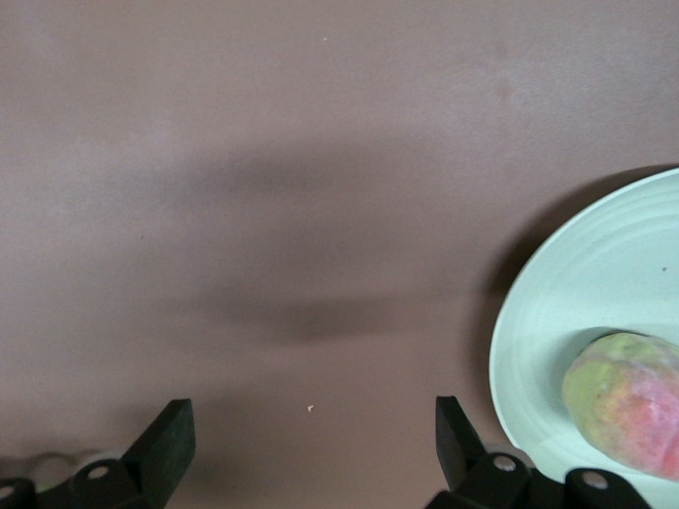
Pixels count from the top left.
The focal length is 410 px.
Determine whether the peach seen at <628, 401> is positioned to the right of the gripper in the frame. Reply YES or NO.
YES

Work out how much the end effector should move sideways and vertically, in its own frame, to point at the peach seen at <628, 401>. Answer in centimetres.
right: 16.1 centimetres, then down: 2.2 centimetres

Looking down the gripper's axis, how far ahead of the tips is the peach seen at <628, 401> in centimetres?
approx. 4.5 centimetres

